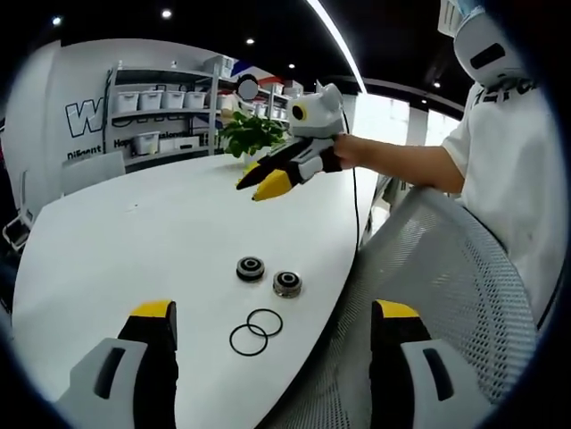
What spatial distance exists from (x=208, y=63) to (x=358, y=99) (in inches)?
173.90

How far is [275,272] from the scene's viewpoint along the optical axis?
29.7 centimetres

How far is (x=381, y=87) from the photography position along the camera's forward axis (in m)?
3.893

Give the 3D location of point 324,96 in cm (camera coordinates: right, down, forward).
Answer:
(5.8, -16.5, 21.5)

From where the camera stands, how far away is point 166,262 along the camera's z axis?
10.94 inches

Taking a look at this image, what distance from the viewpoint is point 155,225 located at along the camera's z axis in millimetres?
375

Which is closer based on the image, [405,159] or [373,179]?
[405,159]

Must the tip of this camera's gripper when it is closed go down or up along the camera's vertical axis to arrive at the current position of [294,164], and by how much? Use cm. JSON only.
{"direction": "up", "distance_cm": 12.4}

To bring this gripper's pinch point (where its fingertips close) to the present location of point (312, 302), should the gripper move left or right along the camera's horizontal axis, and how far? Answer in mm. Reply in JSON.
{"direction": "right", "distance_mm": 40}

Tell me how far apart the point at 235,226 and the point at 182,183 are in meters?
0.421

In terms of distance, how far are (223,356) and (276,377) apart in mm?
61

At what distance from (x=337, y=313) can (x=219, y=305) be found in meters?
0.171

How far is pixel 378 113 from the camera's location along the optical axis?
14.501 ft

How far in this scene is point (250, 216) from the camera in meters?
0.464

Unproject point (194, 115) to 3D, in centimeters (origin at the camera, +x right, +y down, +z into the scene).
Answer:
(-135.9, -158.6, 242.2)

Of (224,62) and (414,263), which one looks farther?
(224,62)

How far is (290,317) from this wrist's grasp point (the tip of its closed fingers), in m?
0.126

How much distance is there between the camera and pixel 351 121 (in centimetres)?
492.8

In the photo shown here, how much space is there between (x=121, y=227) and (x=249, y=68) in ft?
13.899

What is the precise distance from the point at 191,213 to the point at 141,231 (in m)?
0.142

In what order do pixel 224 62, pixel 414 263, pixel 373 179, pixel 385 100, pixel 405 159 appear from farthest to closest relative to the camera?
1. pixel 385 100
2. pixel 224 62
3. pixel 373 179
4. pixel 405 159
5. pixel 414 263

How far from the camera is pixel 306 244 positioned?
379mm

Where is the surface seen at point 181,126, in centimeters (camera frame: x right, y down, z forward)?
(-156.0, -141.2, 239.7)

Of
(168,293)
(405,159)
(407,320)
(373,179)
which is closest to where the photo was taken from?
(407,320)

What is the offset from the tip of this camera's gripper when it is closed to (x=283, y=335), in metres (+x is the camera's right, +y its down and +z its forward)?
(-0.002, 0.082, 0.079)

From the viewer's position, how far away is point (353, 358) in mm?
153
